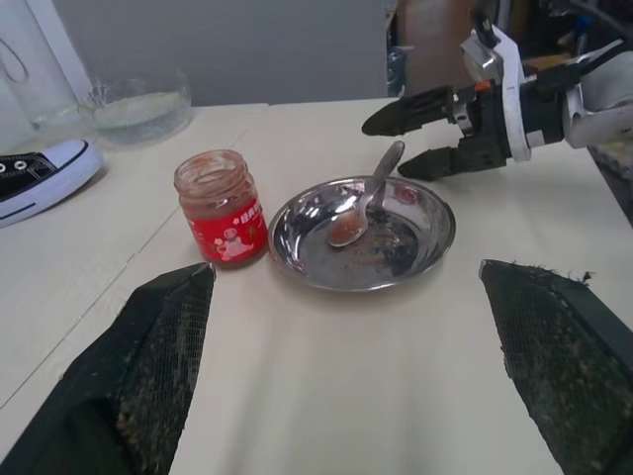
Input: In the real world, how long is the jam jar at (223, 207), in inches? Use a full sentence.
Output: The estimated length of the jam jar at (223, 207) is 3.5 inches.
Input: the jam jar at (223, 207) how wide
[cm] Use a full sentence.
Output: The span of the jam jar at (223, 207) from edge to edge is 5.3 centimeters.
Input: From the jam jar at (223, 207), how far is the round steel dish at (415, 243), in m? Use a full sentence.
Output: The direct distance between the jam jar at (223, 207) and the round steel dish at (415, 243) works out to 0.143 meters.
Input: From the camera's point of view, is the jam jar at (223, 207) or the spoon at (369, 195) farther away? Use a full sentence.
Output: Comparing the spoon at (369, 195) with the jam jar at (223, 207), the object at greater depth is the spoon.
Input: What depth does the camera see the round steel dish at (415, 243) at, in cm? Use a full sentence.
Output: The distance between the lens and the round steel dish at (415, 243) is 29.3 centimeters.
